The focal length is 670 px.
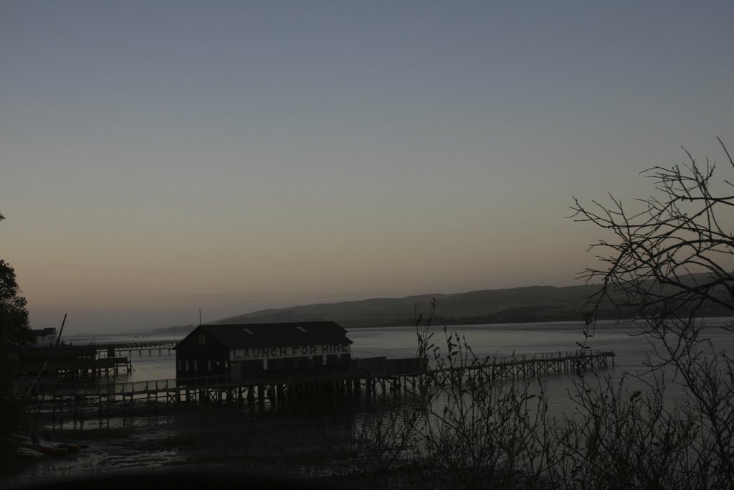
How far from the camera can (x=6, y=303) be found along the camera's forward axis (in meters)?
38.8

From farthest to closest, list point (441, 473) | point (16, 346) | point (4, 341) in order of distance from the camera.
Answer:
1. point (16, 346)
2. point (4, 341)
3. point (441, 473)

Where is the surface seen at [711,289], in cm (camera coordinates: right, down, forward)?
(215, 28, 419)

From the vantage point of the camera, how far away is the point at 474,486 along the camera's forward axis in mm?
8805

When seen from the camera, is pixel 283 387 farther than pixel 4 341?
Yes

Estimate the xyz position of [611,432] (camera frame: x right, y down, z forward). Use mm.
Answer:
(3003, 2295, 8219)

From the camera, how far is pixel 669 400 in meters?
47.8

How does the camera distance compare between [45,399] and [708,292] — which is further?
[45,399]

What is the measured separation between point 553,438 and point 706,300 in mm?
27851

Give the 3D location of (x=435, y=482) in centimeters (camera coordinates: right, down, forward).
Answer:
(110, 380, 1073)

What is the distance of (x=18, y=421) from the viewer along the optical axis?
25516mm

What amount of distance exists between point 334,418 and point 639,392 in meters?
46.9

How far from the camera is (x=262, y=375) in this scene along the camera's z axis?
58.5m

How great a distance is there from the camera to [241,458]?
3450cm

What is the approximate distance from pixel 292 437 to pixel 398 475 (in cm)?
2908

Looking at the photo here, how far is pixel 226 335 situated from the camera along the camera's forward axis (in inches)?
2350

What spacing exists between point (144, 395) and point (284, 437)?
29891 millimetres

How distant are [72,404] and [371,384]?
2662cm

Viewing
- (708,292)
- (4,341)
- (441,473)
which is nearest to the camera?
(708,292)

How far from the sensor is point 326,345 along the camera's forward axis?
210 feet

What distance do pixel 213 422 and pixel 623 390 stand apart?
29381mm

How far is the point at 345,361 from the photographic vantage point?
214 feet
